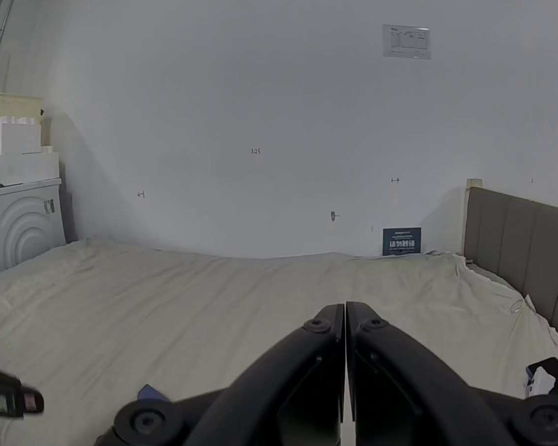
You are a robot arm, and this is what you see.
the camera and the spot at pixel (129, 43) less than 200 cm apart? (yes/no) yes
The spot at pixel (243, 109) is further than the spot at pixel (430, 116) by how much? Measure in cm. 16.5
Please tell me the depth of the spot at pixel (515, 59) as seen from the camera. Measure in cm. 83.0
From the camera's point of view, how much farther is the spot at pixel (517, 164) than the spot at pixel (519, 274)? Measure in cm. 37.8
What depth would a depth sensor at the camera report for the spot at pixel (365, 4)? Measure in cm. 94.7
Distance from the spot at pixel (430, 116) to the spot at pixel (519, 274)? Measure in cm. 76.5
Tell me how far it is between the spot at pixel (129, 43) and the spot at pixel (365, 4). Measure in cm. 125.7
